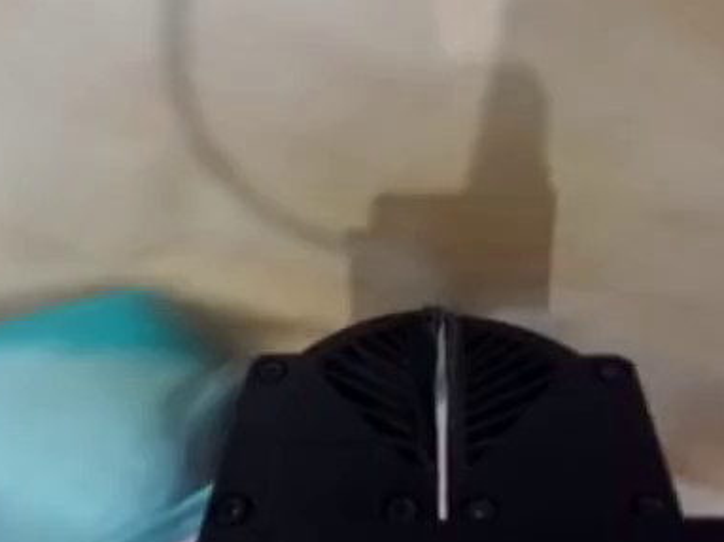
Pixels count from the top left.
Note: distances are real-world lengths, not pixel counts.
Prompt: Length of the straight line joining pixel (x=356, y=12) and pixel (x=318, y=231)? Spell it out.
Response: Six centimetres.

Prompt: Say the depth of pixel (x=549, y=144). Spell it out.
Response: Seventeen centimetres.

Prompt: Estimate the camera's range to pixel (x=356, y=12). Spell it out.
Response: Seventeen centimetres.

Prompt: How far is pixel (x=267, y=114) from me, looking through this camera? Spell it out.
Response: Nineteen centimetres.

Prompt: how far away is pixel (x=55, y=291) from the camera in this shot
Spell it out.
Response: Twenty-two centimetres.

Prompt: For the log: distance between pixel (x=602, y=133) and pixel (x=713, y=225)? Spell it out.
Response: Four centimetres.

